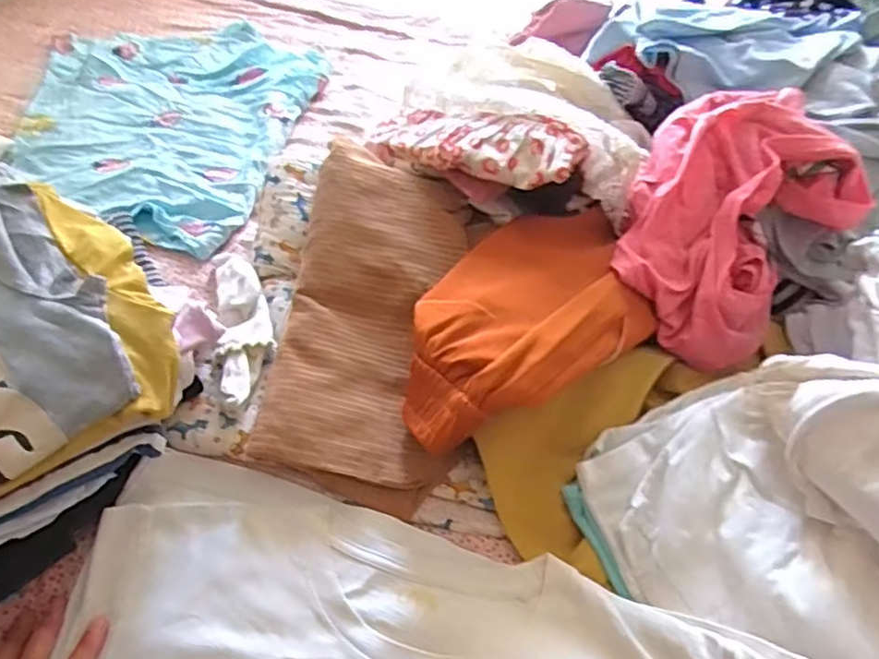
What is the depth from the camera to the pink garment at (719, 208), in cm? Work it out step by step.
Opposite edges: (831, 131), (657, 343)
True span across the line of sight ≈ 23.0 cm
Apparent span = sqrt((831 - 657)^2 + (343 - 131)^2) = 274 px
Focal length ≈ 660 px
Distance = focal length * true span / apparent span = 660 * 23.0 / 274 = 55.4 cm
